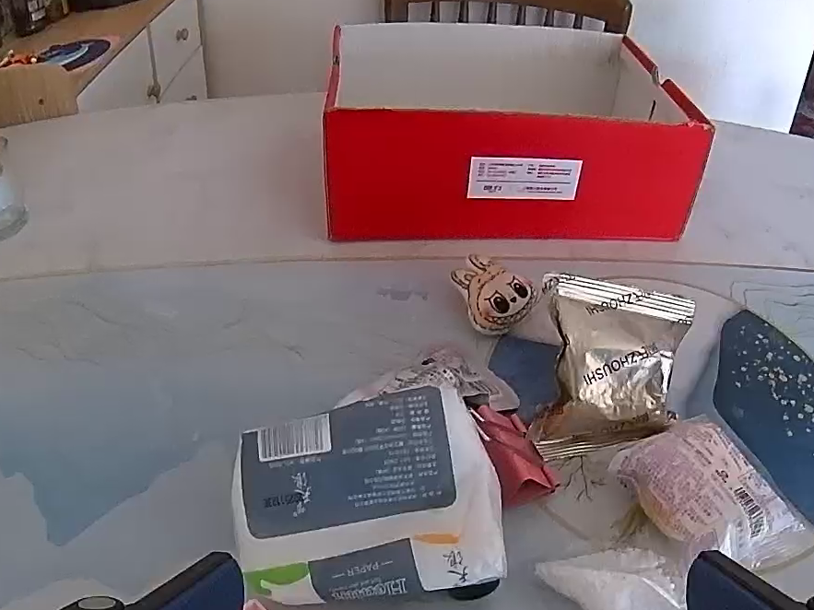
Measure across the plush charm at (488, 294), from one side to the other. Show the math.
Actual size ≈ 4.1 cm
Edge pixels: (466, 313), (515, 273)
Size in pixels = √((515 - 466)² + (313 - 273)²) = 63 px
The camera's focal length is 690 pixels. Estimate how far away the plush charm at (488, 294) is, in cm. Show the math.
Depth = focal length · actual size / size in pixels = 690 · 4.1 / 63 = 44.9 cm
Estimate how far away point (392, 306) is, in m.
0.45
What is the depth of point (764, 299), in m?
0.49
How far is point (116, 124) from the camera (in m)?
0.63
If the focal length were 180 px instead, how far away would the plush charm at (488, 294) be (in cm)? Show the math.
Depth = focal length · actual size / size in pixels = 180 · 4.1 / 63 = 11.7 cm
